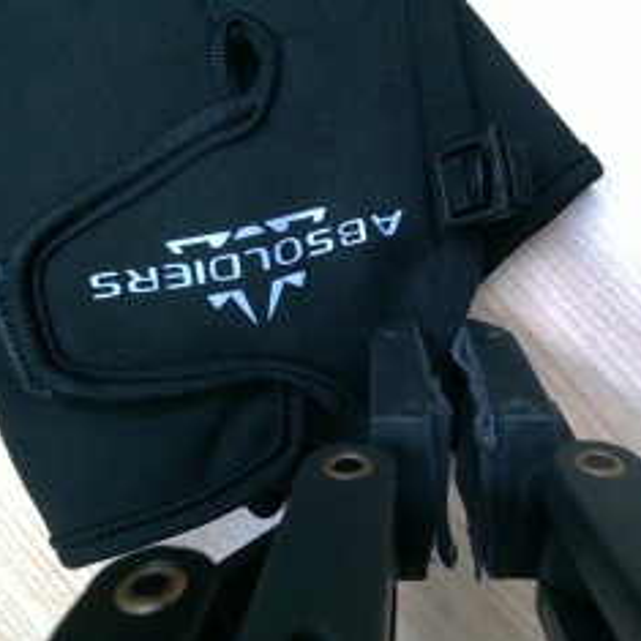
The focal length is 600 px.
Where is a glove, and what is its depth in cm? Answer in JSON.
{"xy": [235, 186], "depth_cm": 8.8}
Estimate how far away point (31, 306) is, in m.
0.085
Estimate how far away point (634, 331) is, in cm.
11.0
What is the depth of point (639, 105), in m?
0.112
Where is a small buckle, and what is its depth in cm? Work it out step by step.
Pixel: (481, 167)
Opposite edges: (479, 135), (484, 222)
Apparent size = sqrt((484 - 479)^2 + (222 - 135)^2) = 87 px
Real size ≈ 1.3 cm
Distance from the camera = focal length * real size / apparent size = 600 * 1.3 / 87 = 9.0 cm
